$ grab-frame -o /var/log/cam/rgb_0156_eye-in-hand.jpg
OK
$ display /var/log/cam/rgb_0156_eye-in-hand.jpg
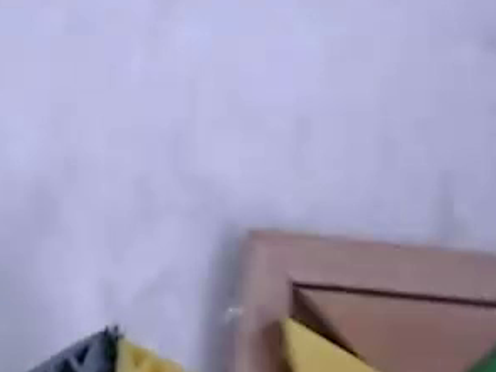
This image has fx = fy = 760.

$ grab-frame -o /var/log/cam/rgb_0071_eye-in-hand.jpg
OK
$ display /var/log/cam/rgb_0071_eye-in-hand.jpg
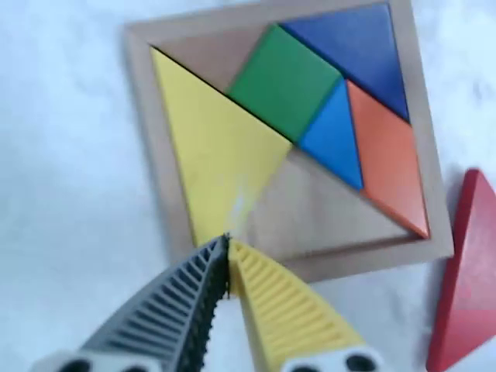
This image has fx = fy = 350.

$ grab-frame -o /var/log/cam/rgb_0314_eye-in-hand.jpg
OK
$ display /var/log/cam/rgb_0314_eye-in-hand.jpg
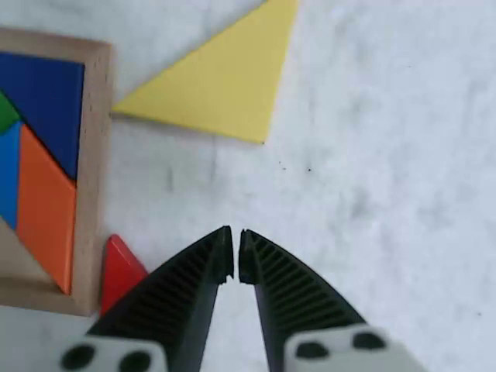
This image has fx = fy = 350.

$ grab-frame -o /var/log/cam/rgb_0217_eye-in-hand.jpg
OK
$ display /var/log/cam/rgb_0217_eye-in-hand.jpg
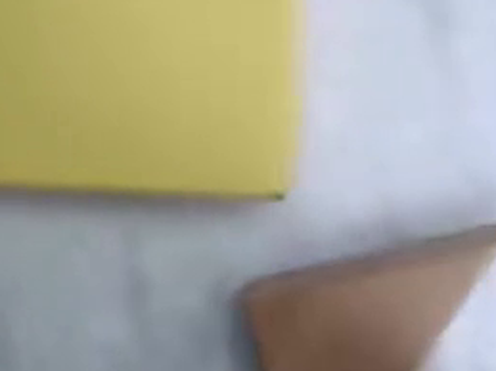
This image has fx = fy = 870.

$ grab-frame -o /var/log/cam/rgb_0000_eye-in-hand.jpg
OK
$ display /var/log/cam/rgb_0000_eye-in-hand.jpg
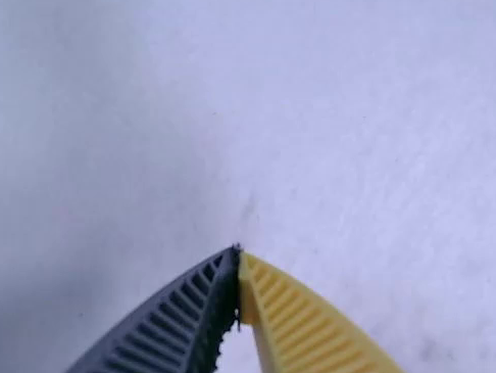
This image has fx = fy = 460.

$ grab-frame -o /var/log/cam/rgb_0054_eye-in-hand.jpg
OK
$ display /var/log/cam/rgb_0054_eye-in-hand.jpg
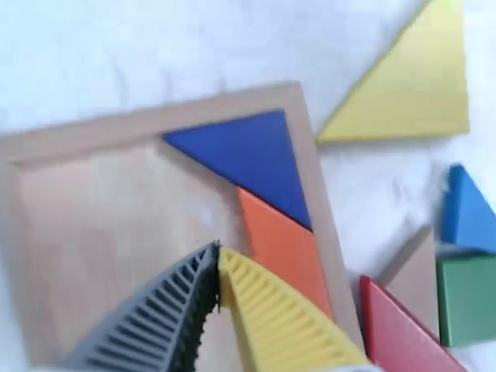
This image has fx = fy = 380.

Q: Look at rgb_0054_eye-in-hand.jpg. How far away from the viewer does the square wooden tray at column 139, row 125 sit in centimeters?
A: 13.1
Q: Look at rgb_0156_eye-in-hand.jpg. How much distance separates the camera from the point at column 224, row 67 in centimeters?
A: 14.9
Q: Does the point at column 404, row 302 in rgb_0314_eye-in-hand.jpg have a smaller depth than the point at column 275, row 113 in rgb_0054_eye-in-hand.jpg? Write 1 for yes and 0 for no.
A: 0
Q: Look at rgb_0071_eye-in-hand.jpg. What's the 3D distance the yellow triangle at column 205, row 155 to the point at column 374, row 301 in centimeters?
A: 9.7
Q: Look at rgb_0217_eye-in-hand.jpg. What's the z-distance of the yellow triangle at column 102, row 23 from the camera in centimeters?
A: 10.2
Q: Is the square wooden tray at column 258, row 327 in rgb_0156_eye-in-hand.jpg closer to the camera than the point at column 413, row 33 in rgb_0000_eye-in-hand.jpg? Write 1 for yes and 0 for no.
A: 1
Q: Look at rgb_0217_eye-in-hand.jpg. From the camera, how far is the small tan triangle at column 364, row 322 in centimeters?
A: 10.4
